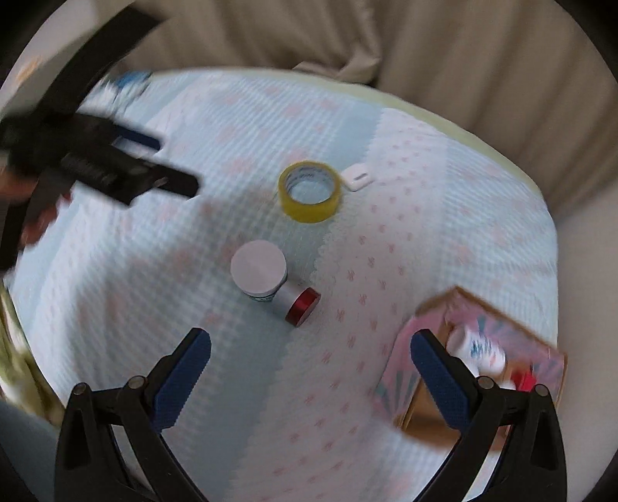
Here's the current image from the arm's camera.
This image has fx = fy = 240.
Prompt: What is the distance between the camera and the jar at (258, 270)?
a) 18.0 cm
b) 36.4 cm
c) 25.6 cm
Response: c

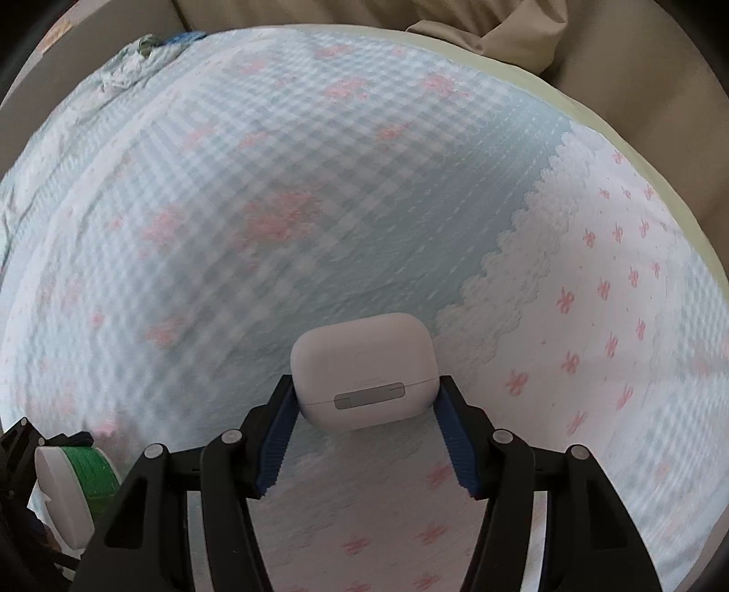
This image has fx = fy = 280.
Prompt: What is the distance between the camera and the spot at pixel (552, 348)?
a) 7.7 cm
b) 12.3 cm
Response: b

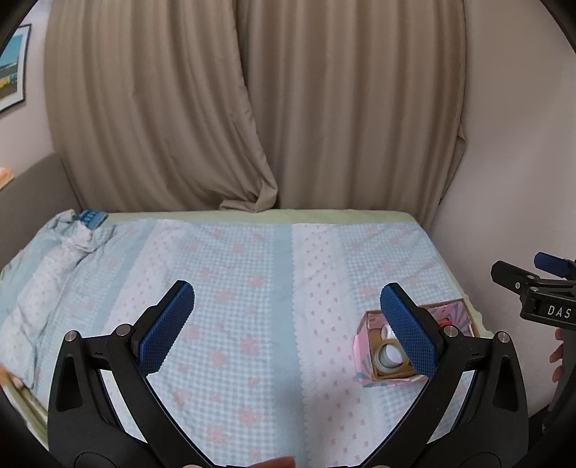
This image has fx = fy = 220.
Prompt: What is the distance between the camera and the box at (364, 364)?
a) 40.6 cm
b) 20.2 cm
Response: a

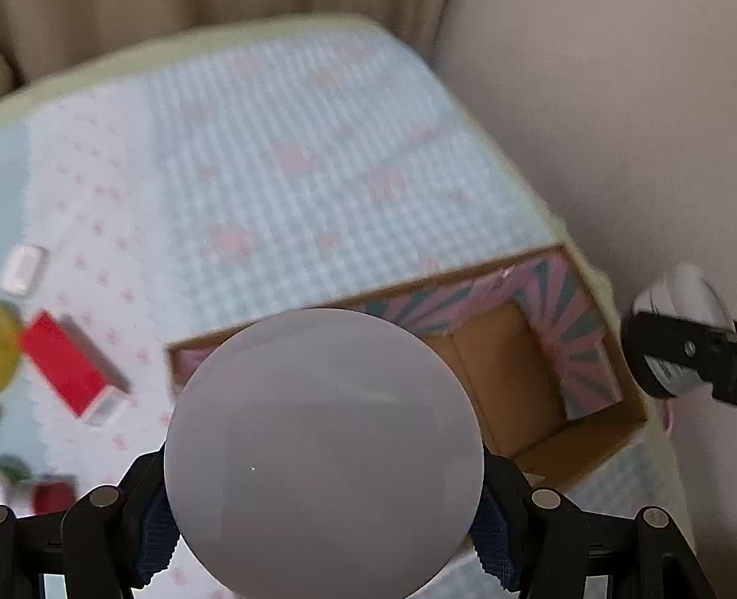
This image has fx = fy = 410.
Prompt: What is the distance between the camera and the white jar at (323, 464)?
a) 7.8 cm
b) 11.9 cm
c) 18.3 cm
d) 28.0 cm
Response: a

